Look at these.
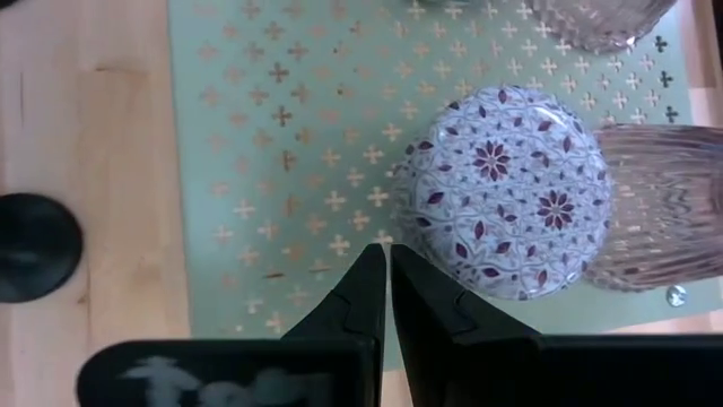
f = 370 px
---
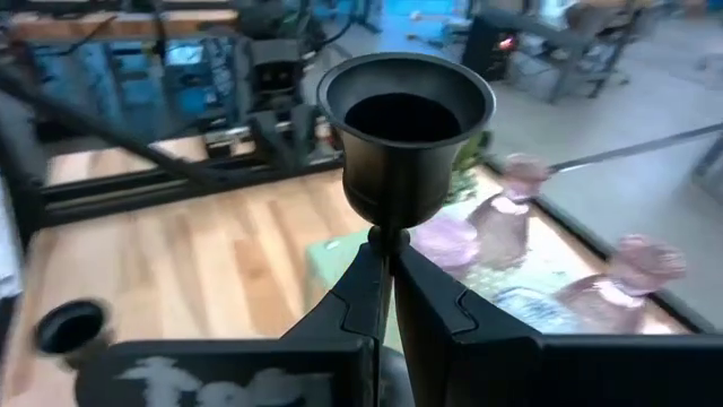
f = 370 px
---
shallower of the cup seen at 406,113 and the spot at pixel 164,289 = the cup seen at 406,113
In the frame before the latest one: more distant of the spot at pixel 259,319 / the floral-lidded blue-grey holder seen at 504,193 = the spot at pixel 259,319
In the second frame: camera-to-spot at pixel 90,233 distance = 49.9 cm
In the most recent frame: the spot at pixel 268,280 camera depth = 46.8 cm
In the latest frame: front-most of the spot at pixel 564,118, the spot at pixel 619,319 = the spot at pixel 619,319
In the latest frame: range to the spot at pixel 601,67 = 344.5 cm
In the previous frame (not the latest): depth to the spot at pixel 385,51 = 14.1 cm
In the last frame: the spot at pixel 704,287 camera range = 173.0 cm
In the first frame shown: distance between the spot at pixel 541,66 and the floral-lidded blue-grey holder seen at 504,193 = 8.4 cm
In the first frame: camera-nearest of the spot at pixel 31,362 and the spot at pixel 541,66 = the spot at pixel 541,66
